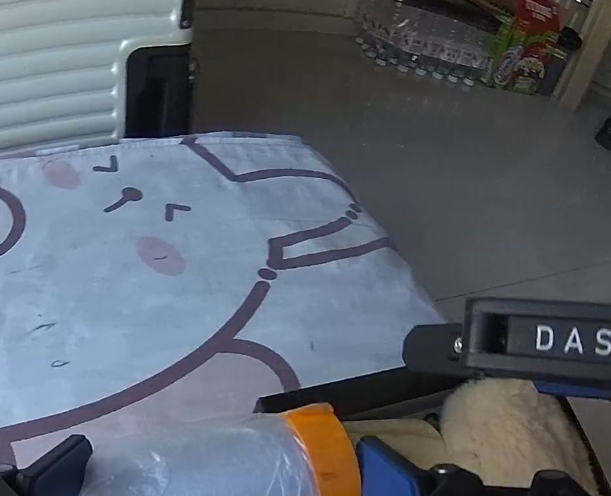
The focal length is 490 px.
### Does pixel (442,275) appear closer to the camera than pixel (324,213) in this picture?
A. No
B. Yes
A.

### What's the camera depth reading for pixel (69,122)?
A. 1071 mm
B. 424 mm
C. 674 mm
B.

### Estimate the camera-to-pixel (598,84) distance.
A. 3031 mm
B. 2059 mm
B.

